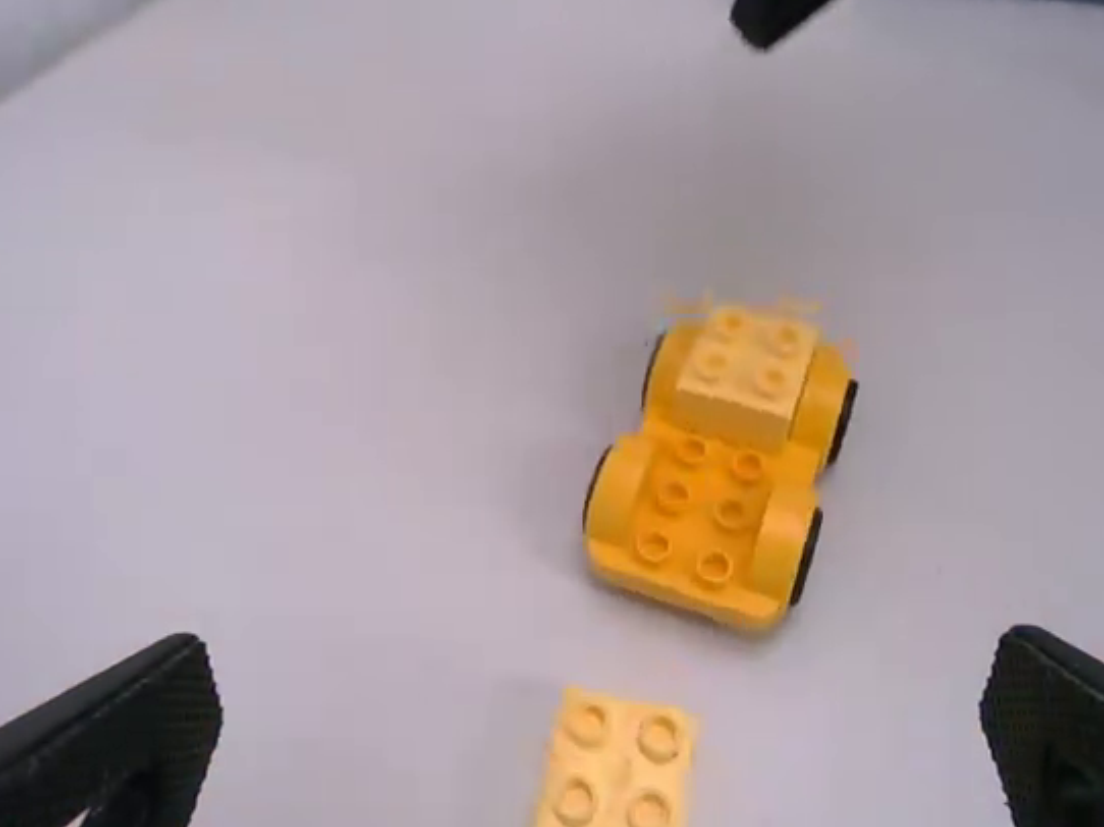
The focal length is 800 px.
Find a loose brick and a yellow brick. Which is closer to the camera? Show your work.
Loose brick: at (612, 789), depth ~ 16.5 cm
Yellow brick: at (748, 375), depth ~ 21.3 cm
Depths: 16.5 < 21.3
Closer to the camera: loose brick
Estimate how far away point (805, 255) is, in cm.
30.0
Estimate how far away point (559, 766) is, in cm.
16.8
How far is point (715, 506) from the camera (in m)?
0.203
